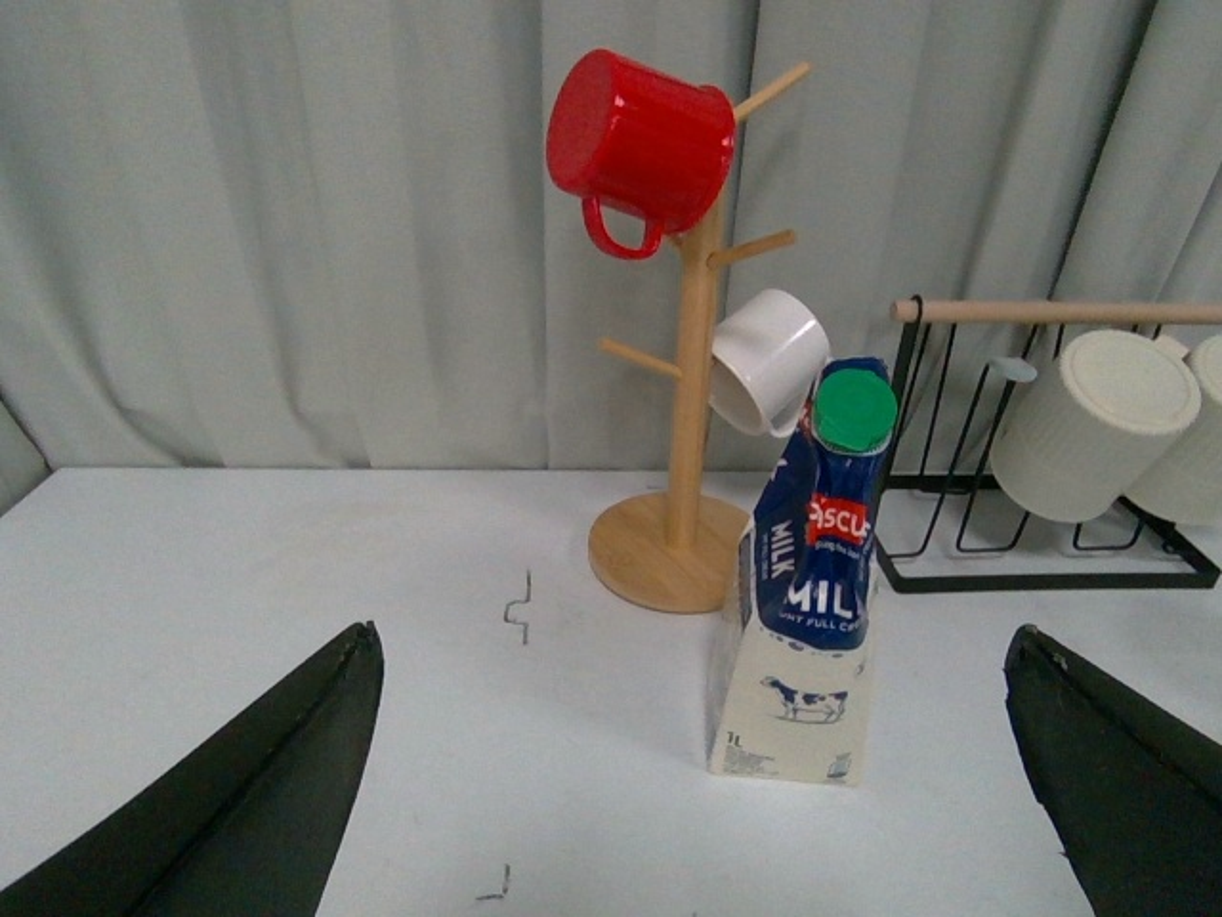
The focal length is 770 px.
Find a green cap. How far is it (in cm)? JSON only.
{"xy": [854, 402], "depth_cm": 27.6}
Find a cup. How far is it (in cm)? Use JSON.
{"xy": [638, 138], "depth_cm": 33.6}
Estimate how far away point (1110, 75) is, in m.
0.457
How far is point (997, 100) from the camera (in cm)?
46.5
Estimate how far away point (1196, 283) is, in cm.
51.8
